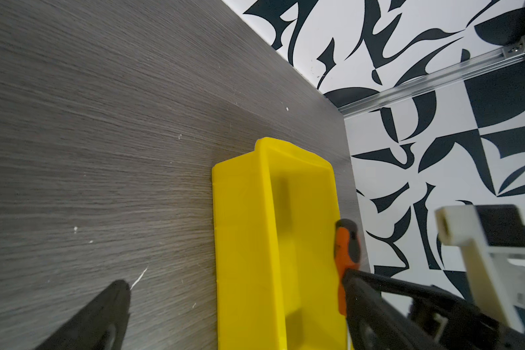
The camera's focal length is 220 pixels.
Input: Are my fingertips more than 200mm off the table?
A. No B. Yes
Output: A
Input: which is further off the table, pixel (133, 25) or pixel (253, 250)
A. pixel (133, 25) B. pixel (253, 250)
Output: B
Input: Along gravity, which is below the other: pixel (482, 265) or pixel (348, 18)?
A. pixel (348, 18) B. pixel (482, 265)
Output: A
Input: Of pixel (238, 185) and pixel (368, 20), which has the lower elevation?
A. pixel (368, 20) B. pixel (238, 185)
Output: B
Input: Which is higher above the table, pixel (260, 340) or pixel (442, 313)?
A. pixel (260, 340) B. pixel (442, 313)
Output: B
